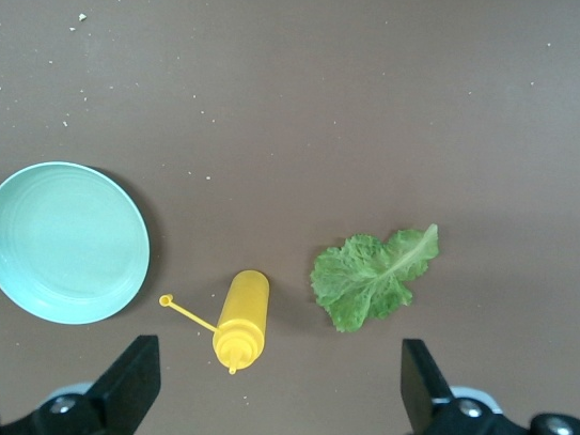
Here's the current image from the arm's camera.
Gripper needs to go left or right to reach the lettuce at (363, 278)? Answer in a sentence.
In this image, the lettuce at (363, 278) sits on the gripper's right.
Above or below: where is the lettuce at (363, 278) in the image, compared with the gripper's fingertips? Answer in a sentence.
The lettuce at (363, 278) appears above the gripper's fingertips in the image.
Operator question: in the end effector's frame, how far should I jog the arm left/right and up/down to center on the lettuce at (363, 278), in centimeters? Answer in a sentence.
To center the lettuce at (363, 278) on the tool axis, the gripper moves 7.7 centimeters to the right and 7.6 centimeters down.
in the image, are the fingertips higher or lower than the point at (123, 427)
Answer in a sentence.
The fingertips are higher in the image.
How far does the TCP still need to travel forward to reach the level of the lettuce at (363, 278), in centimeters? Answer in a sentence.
The forward offset of the lettuce at (363, 278) from the gripper's fingertips along the tool axis is 32.7 centimeters.
